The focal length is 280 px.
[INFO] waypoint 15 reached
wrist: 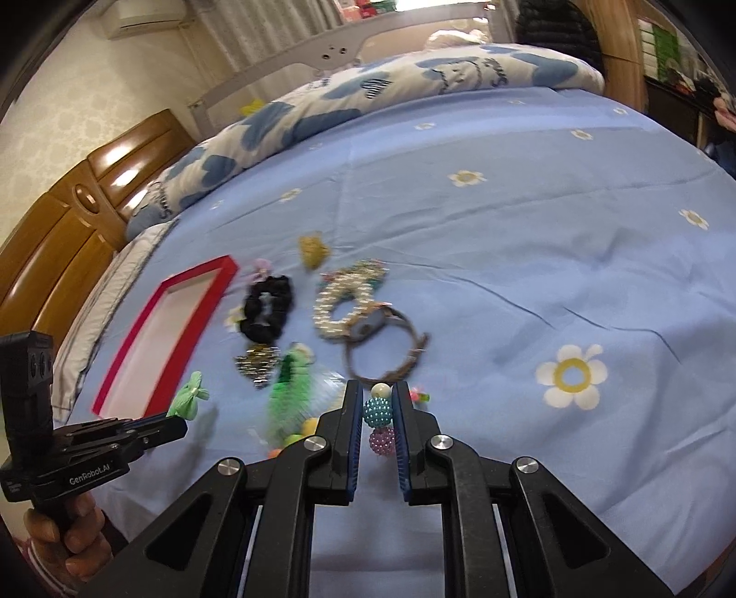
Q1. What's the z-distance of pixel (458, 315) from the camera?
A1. 20.8 centimeters

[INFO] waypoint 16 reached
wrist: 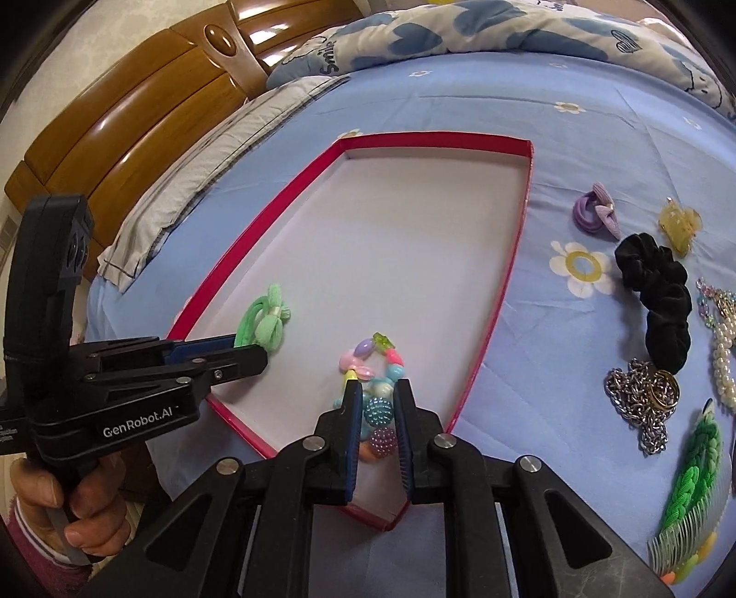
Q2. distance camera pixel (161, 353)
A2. 14.0 centimeters

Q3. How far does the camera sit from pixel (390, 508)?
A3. 10.8 centimeters

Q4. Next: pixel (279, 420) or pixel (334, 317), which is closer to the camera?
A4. pixel (279, 420)

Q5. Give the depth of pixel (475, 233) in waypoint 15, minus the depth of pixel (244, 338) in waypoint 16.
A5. 9.2 centimeters

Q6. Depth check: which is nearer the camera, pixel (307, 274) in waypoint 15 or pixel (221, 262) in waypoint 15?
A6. pixel (307, 274) in waypoint 15

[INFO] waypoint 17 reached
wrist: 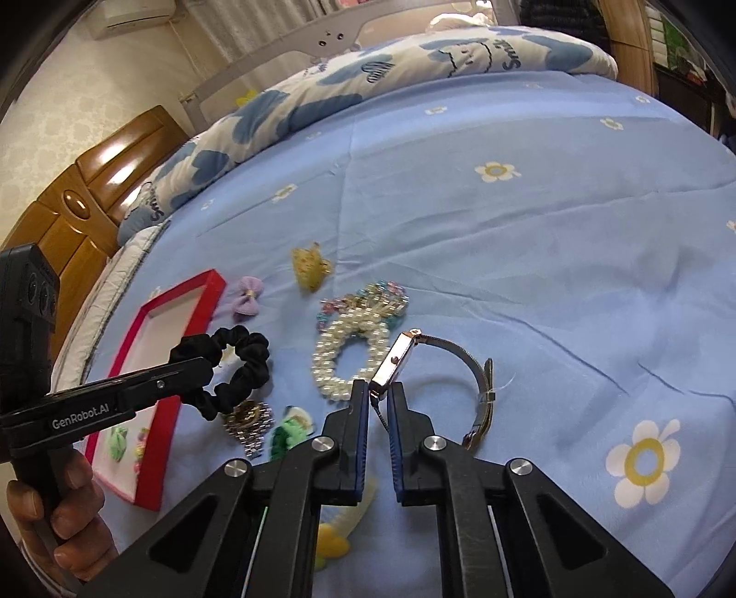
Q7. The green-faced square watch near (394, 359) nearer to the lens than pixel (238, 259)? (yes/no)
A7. yes

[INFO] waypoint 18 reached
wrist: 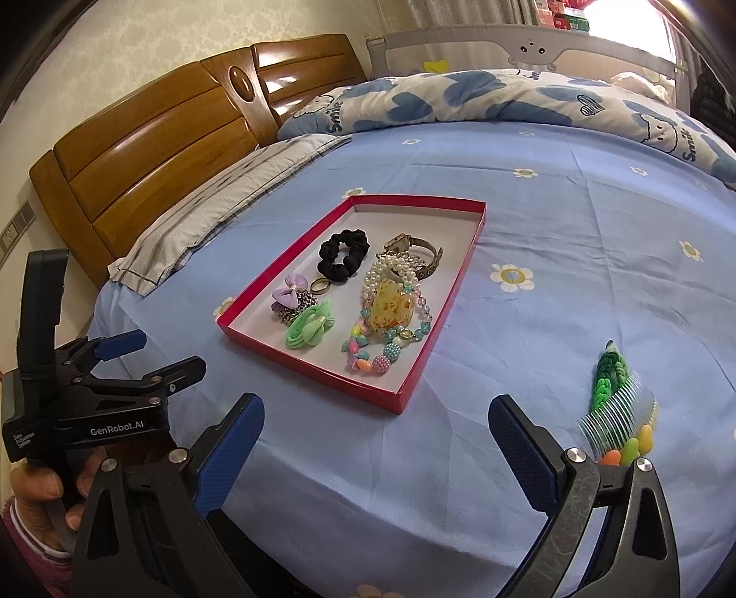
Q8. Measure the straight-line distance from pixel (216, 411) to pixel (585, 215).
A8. 50.7 centimeters

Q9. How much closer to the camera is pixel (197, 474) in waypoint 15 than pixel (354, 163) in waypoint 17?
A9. 21.4 centimeters

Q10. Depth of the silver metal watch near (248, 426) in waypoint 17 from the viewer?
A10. 17.9 centimeters

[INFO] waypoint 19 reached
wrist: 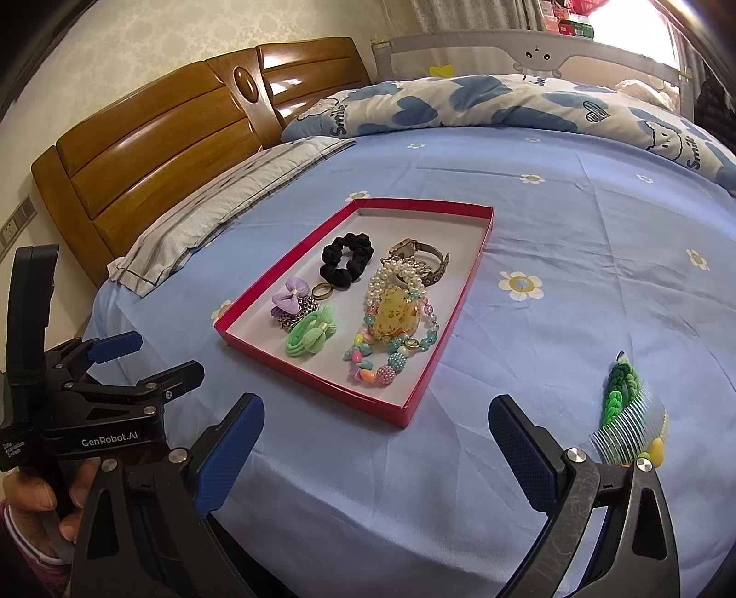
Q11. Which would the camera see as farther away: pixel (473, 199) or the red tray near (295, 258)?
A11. pixel (473, 199)

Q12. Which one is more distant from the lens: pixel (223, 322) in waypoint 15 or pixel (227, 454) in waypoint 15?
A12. pixel (223, 322) in waypoint 15

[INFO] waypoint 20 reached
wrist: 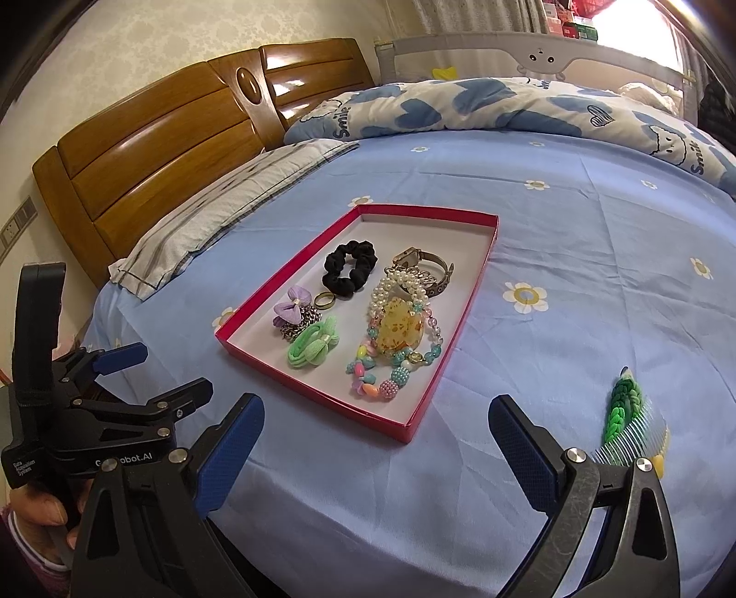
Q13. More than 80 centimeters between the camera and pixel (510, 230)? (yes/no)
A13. no

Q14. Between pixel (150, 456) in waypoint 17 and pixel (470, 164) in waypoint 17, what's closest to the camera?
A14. pixel (150, 456) in waypoint 17

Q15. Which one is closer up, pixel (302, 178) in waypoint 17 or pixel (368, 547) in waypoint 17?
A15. pixel (368, 547) in waypoint 17

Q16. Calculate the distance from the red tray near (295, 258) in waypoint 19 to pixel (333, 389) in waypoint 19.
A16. 20.7 centimeters

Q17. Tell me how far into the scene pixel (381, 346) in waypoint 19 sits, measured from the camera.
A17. 23.3 centimeters

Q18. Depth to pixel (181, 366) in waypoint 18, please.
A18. 15.5 centimeters

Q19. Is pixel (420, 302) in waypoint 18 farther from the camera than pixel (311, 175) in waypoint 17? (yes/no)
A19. no

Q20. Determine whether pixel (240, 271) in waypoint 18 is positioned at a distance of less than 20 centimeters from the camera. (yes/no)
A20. no

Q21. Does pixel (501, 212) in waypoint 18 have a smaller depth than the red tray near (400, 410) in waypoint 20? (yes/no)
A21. no

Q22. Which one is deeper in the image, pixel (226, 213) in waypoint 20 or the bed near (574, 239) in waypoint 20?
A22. pixel (226, 213) in waypoint 20

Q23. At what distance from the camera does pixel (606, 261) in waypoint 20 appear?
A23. 25.1 centimeters

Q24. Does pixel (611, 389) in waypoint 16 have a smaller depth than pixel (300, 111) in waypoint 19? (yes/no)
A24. yes

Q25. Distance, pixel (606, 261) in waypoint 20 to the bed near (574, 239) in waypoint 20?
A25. 5.4 centimeters

